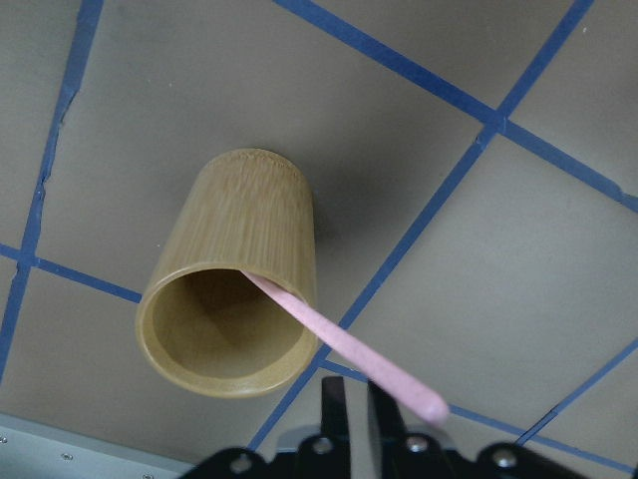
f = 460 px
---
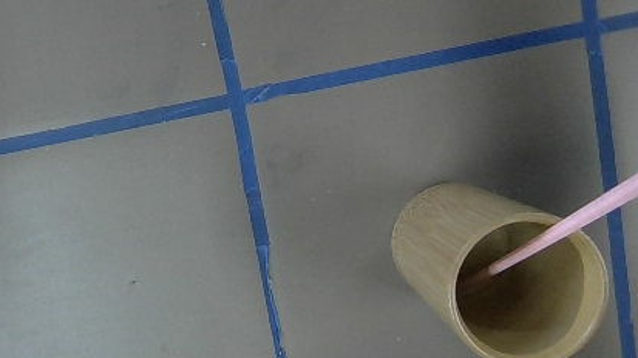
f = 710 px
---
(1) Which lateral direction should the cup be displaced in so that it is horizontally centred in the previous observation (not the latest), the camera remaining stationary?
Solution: Right.
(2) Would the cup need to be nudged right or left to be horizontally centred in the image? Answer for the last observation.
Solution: Left.
